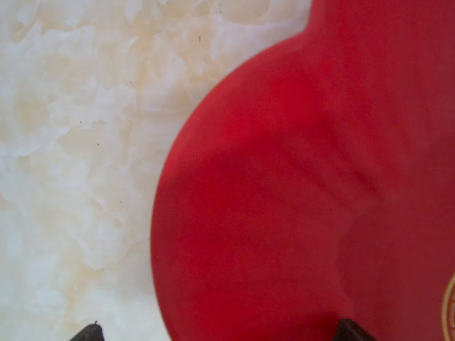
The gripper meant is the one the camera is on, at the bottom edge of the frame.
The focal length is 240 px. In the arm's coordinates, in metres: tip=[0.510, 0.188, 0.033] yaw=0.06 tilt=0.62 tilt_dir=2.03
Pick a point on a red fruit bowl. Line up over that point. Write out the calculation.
Red fruit bowl: pixel (293, 178)
Going straight down, the gripper lands at: (229, 322)
Gap right in the image ≈ 0.029 m
Gap up in the image ≈ 0.059 m
Image right, in the arm's axes = (cos(yaw), sin(yaw)) = (cos(0.06), sin(0.06)) = (0.998, 0.060)
Image up, in the arm's axes = (-sin(yaw), cos(yaw)) = (-0.060, 0.998)
Move = gap right × image right + gap up × image up = 0.029 × (0.998, 0.060) + 0.059 × (-0.060, 0.998) = (0.025, 0.061) m
Goal = tip + move = (0.510, 0.188) + (0.025, 0.061) = (0.535, 0.249) m
Length of the move = √(0.025² + 0.061²) = 0.066 m
Lined up before the move (within 0.02 m)? 0.066 ≥ 0.02, so no
